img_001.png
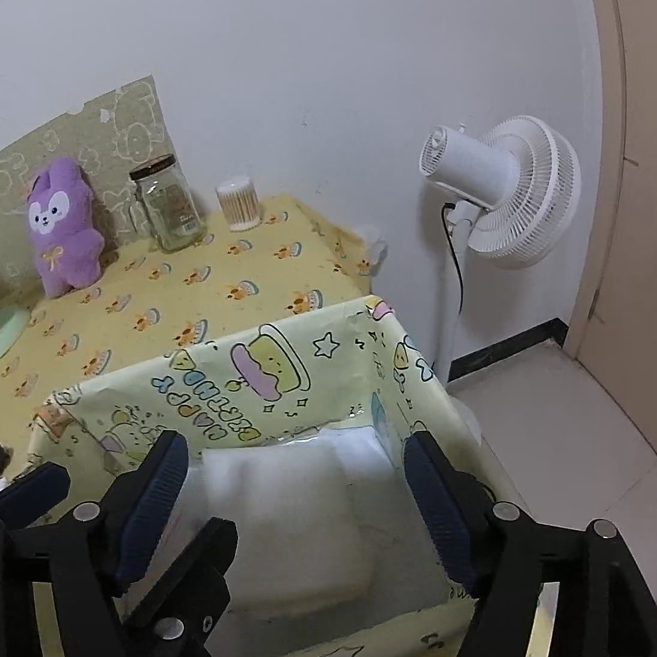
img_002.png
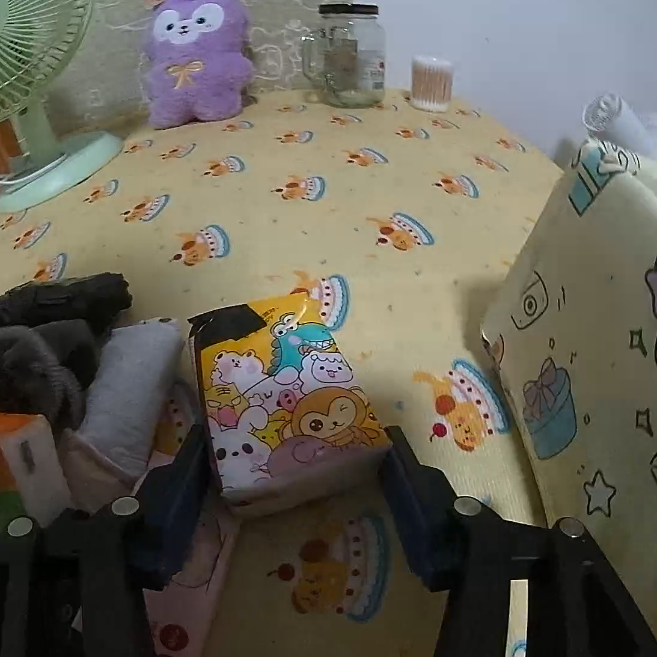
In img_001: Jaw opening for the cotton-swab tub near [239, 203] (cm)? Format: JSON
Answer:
{"answer_cm": 5.7}
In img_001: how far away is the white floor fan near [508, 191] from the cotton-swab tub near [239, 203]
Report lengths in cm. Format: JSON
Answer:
{"answer_cm": 43.1}
